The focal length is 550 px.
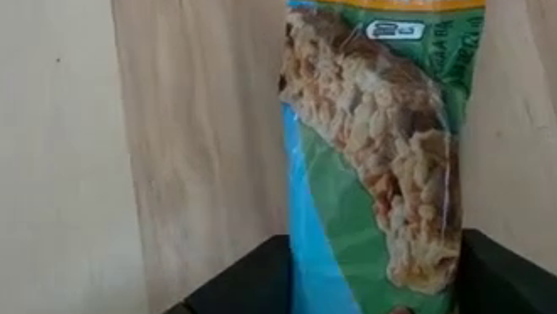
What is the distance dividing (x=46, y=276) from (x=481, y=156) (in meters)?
0.082

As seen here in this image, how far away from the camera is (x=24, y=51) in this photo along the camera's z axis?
109 millimetres

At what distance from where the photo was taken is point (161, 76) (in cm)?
10.5

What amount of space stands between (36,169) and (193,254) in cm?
3.4

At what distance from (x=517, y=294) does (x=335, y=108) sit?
0.040 metres

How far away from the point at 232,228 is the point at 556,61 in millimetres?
66

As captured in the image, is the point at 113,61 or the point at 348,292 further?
the point at 113,61

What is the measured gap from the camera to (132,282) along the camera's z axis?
0.101 metres

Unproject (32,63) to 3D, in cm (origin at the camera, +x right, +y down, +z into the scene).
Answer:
(-4.7, -1.8, 10.9)

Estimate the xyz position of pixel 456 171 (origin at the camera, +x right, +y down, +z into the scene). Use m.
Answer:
(0.029, 0.002, 0.086)

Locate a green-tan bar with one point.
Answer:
(375, 211)

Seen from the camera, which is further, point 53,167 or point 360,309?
point 53,167

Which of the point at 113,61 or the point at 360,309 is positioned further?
the point at 113,61

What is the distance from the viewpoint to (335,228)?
88 millimetres

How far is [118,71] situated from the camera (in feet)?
0.349

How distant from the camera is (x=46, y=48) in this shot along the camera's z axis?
109 millimetres

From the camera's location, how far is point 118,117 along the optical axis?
0.105 meters

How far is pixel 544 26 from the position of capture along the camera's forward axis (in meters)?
0.096
